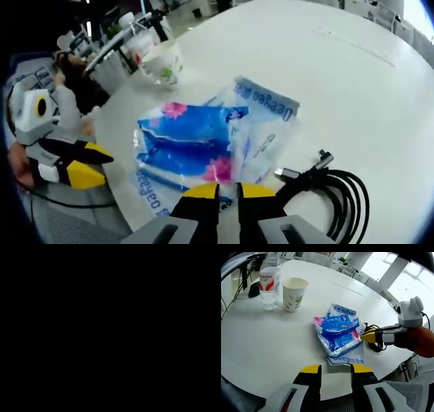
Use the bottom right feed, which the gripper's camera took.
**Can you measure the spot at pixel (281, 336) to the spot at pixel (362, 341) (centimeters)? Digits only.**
22.1

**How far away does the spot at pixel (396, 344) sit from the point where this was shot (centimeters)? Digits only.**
15.3

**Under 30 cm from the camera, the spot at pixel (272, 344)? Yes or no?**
Yes.

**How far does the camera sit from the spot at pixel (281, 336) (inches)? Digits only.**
6.6

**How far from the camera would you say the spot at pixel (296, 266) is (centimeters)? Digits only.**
49.7

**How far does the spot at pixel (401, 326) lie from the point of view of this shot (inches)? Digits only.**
5.7

